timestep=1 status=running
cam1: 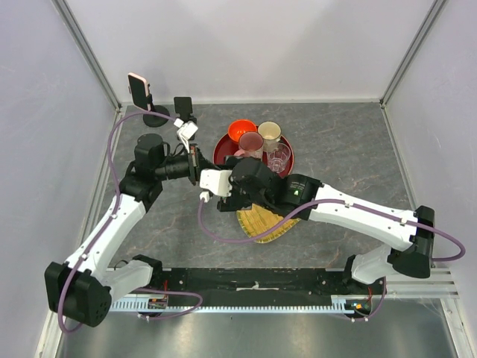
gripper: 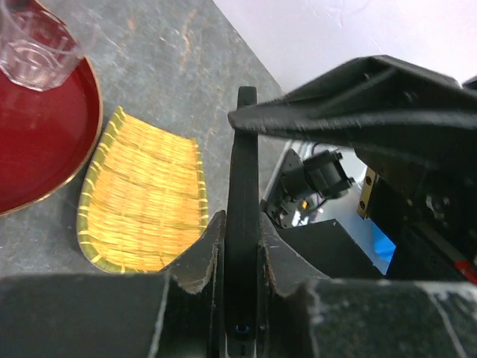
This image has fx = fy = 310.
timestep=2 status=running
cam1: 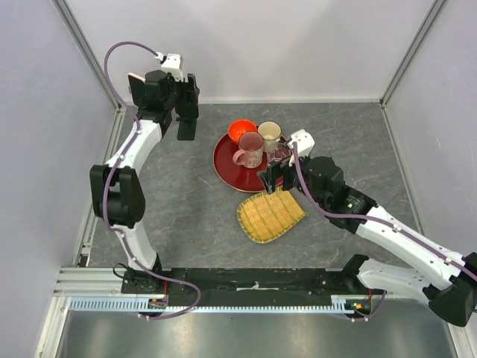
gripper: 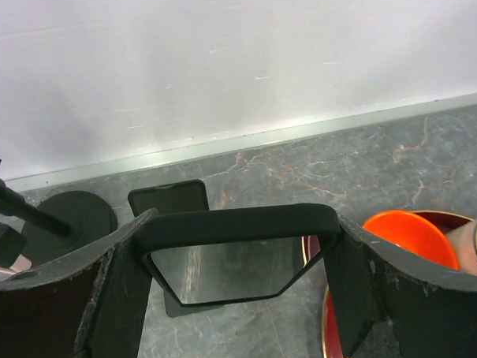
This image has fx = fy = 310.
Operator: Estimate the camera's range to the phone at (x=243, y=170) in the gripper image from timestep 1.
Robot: 130 millimeters.
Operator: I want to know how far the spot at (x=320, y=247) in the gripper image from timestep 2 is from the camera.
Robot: 124 millimeters.
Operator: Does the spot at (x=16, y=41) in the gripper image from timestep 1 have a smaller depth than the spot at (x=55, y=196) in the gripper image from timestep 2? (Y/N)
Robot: Y.
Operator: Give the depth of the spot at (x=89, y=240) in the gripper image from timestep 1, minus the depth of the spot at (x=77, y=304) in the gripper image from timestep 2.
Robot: 245 millimeters.
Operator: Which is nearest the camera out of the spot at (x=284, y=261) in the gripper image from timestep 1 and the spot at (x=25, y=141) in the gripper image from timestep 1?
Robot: The spot at (x=284, y=261) in the gripper image from timestep 1.
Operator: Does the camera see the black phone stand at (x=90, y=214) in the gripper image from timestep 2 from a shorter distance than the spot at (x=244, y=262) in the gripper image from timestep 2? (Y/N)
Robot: N.
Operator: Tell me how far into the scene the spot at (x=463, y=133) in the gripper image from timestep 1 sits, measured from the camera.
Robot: 103 millimeters.
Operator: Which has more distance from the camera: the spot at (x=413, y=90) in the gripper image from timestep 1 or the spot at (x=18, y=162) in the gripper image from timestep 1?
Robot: The spot at (x=18, y=162) in the gripper image from timestep 1.
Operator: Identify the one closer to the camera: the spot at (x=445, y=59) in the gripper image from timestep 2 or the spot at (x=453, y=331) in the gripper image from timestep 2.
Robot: The spot at (x=453, y=331) in the gripper image from timestep 2.
